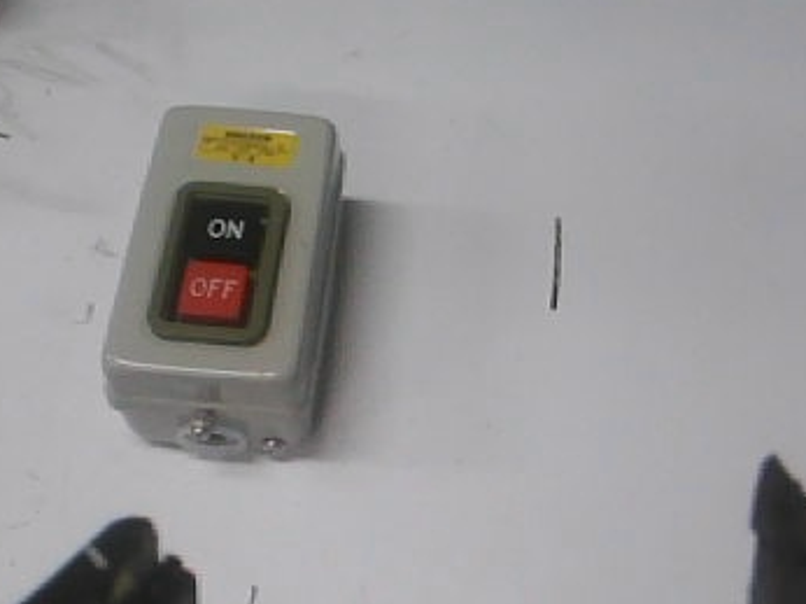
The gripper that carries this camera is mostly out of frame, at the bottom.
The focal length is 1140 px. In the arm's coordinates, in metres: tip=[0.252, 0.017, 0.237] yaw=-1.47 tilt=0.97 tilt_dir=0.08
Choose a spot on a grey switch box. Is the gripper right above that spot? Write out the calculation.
Grey switch box: pixel (229, 271)
Spot straight below the gripper: below the image
Error right in the image: about -0.062 m
Error up in the image: about 0.147 m
Image right, in the arm's axes = (cos(yaw), sin(yaw)) = (cos(-1.47), sin(-1.47)) = (0.101, -0.995)
Image up, in the arm's axes = (-sin(yaw), cos(yaw)) = (0.995, 0.101)
Move = error right * image right + error up * image up = -0.062 * (0.101, -0.995) + 0.147 * (0.995, 0.101) = (0.140, 0.077) m
New position = tip + move = (0.252, 0.017) + (0.140, 0.077) = (0.392, 0.094) m
Distance to move = sqrt(0.140^2 + 0.077^2) = 0.160 m
Lined up (within 0.02 m)? 0.160 >= 0.02, so no
